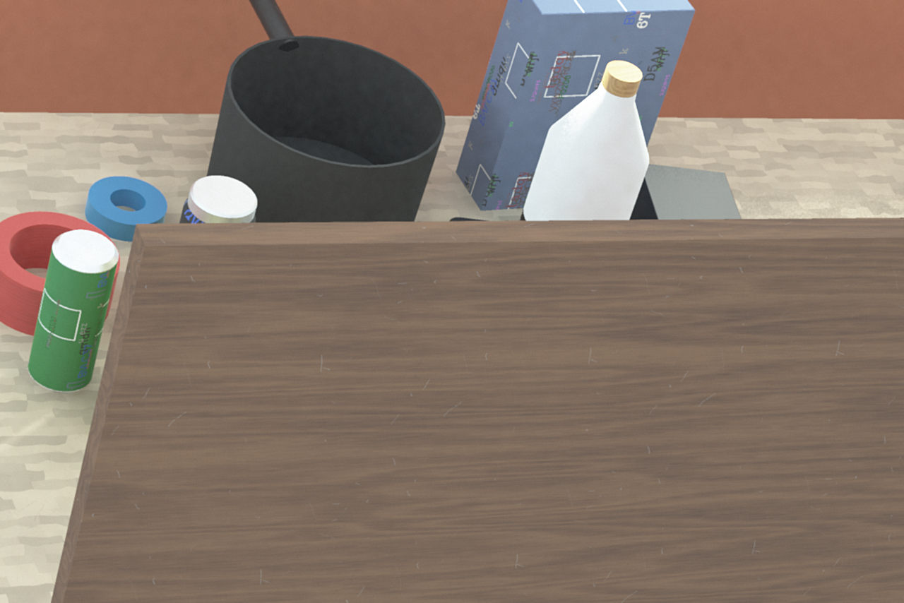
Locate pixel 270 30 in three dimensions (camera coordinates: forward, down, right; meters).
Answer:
(2.651, -0.249, -0.167)

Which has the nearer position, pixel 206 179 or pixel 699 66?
pixel 206 179

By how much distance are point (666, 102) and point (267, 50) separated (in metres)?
0.62

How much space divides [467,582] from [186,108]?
3.664ft

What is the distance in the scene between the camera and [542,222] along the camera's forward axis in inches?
67.84

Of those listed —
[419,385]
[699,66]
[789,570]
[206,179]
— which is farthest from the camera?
[699,66]

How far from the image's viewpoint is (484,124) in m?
2.68

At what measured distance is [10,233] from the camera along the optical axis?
242.3 centimetres

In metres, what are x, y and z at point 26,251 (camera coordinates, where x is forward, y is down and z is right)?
(2.455, -0.042, -0.362)

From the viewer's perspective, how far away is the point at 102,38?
281.2 centimetres

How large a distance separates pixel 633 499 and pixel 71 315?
0.60 meters

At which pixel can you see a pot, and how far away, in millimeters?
[328,123], 2708 millimeters

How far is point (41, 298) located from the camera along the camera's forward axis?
7.801ft

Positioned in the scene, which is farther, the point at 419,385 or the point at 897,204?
the point at 897,204

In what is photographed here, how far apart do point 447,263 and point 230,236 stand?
137mm

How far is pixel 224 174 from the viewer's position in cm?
257.0

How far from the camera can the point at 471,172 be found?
2.71 metres

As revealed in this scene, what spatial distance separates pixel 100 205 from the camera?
2534 mm
